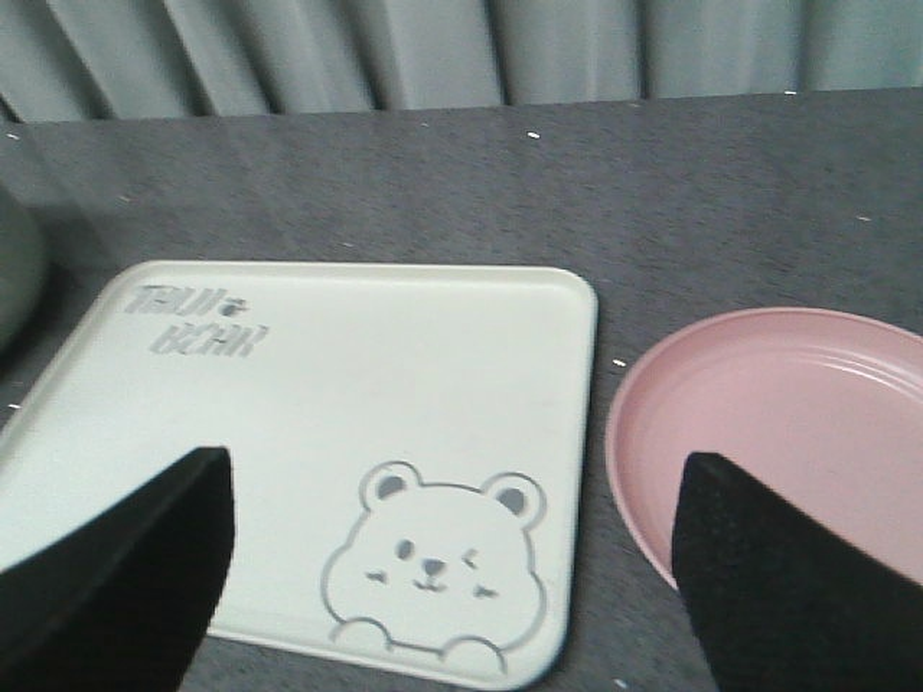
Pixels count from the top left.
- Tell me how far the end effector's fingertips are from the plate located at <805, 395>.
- 33.5 cm.
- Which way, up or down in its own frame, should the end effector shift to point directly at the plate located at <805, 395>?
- Down.
